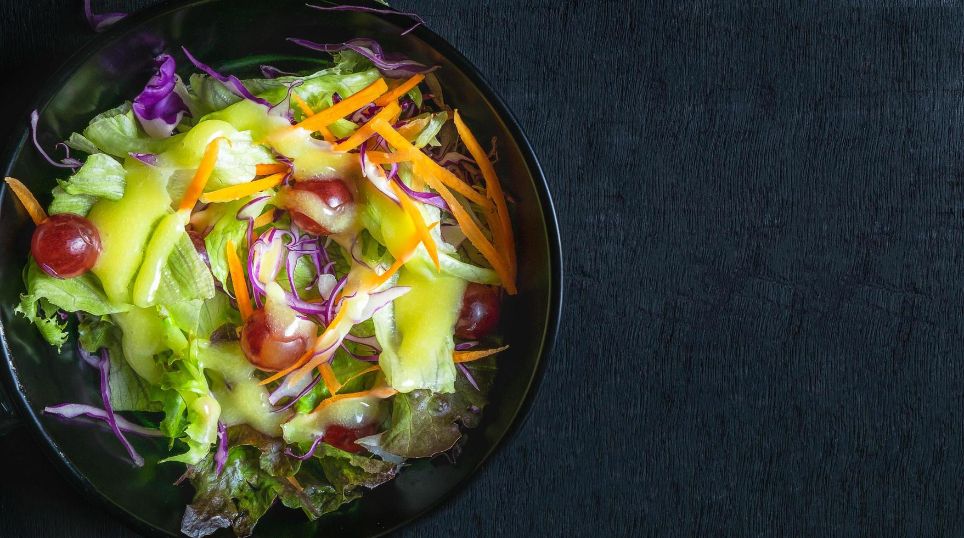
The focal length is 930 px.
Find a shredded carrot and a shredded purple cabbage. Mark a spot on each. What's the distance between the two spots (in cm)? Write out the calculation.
Shredded carrot: pixel (454, 205), depth: about 29.4 cm
Shredded purple cabbage: pixel (373, 55), depth: about 29.8 cm
Difference in the image plane: about 5.4 cm
Depth difference = 29.8 - 29.4 = 0.4 cm
Total distance = sqrt(difference in the image plane^2 + depth difference^2) = sqrt(5.4^2 + 0.4^2) = 5.4 cm
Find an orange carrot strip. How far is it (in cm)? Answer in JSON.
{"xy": [491, 193], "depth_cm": 30.0}
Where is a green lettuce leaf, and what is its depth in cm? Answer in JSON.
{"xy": [437, 415], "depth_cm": 30.7}
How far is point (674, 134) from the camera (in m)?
0.336
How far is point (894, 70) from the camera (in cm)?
34.2
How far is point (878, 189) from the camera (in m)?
0.345
